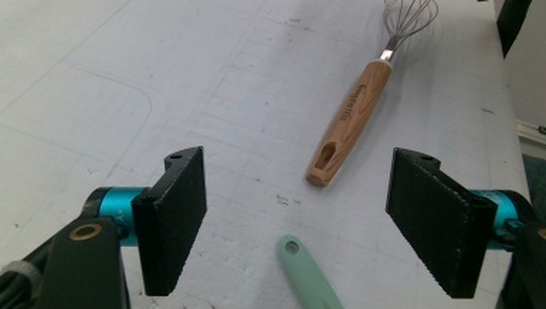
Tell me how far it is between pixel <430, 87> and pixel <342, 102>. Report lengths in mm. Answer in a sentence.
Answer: The real-world distance between pixel <430, 87> and pixel <342, 102> is approximately 88 mm.
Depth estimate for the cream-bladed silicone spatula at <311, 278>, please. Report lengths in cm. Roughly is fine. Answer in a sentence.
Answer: Seen from the camera, the cream-bladed silicone spatula at <311, 278> lies at a depth of 17 cm.
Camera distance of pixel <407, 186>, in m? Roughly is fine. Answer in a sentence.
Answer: From the viewpoint of this photo, pixel <407, 186> is 0.10 m away.
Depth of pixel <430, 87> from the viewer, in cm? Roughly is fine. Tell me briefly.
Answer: The distance between the lens and pixel <430, 87> is 28 cm.
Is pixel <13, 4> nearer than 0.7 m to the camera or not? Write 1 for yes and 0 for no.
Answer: 1
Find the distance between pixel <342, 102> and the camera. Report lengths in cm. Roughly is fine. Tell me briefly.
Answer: Pixel <342, 102> appears at a camera distance of 25 cm.
